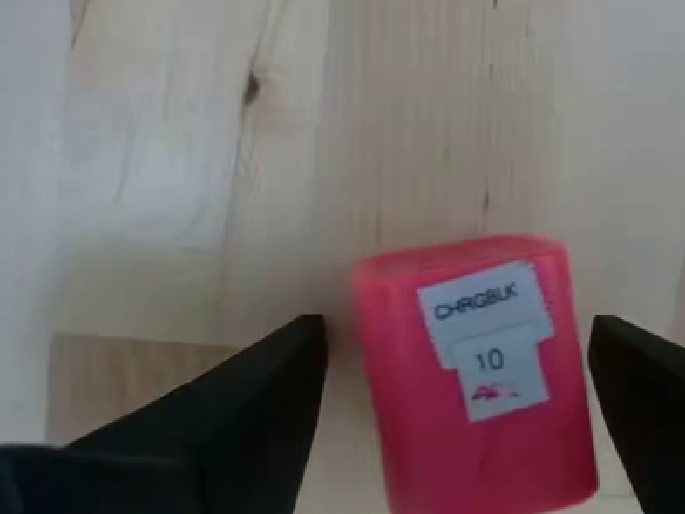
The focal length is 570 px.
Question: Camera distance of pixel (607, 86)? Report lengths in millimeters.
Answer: 101 mm.

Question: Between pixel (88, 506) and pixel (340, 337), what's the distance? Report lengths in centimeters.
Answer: 6.6 cm.

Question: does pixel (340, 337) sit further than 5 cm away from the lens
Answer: Yes.

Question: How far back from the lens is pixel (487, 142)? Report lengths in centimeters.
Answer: 10.3 cm.

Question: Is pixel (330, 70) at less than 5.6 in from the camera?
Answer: Yes.

